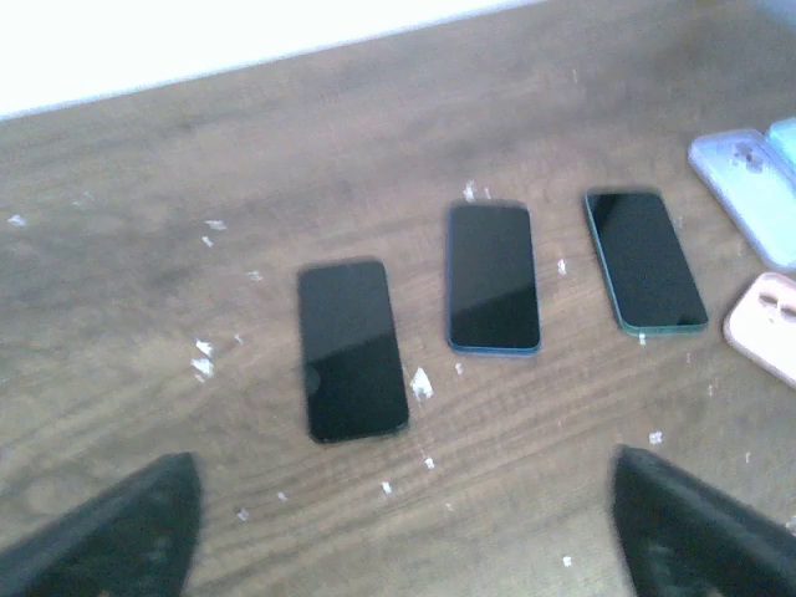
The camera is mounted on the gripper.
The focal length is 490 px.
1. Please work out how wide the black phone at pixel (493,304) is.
71 mm.
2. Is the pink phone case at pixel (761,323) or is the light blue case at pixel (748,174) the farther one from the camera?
The light blue case.
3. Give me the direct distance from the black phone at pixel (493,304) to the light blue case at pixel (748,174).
299 mm.
